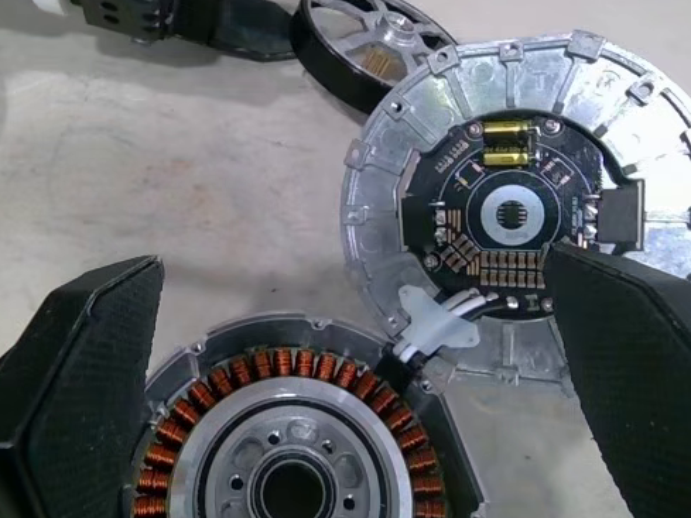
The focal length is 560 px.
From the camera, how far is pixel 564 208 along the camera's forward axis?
144mm

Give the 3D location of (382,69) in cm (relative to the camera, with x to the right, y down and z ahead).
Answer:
(1.5, -7.8, 22.7)

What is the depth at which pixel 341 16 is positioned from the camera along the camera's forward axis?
239mm

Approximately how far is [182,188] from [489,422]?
0.136 meters

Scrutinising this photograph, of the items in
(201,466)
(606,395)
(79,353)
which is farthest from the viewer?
(201,466)

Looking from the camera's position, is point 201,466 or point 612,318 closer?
point 612,318

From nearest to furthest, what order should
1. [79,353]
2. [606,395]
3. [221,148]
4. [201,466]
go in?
[79,353]
[606,395]
[201,466]
[221,148]

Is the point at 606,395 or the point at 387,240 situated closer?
the point at 606,395

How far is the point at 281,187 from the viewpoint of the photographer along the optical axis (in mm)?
215

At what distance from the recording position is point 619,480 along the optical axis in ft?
0.273

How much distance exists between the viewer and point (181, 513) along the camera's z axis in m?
0.135

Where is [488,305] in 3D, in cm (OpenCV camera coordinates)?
(3.7, 1.2, 15.1)

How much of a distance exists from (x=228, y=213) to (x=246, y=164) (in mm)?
25

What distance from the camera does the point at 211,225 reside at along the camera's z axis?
202mm

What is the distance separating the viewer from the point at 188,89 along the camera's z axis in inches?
9.38

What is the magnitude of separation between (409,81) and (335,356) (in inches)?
3.15

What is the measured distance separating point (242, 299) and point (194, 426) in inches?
2.03

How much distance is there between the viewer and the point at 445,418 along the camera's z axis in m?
0.153

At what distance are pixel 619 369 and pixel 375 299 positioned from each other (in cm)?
8.3

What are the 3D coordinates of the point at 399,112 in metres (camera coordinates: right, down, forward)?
(0.015, -0.040, 0.151)

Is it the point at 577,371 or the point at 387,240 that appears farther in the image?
the point at 387,240

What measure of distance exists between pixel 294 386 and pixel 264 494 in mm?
28

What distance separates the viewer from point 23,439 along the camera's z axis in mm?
54
